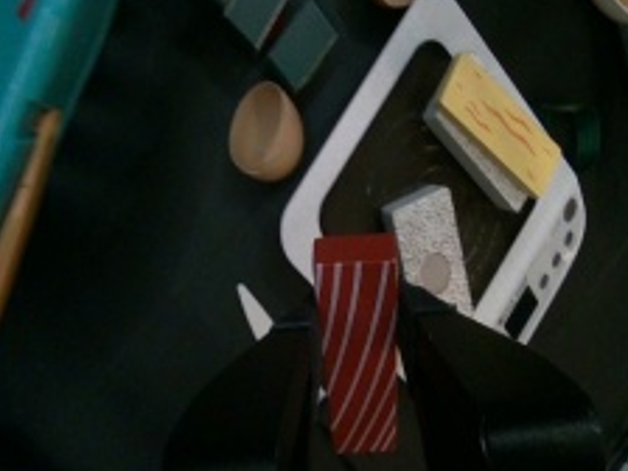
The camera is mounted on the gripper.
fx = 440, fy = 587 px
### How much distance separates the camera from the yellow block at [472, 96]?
It's about 24.0 centimeters away.

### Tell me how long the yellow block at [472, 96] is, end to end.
About 7.8 centimeters.

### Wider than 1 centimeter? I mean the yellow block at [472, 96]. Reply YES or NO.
YES

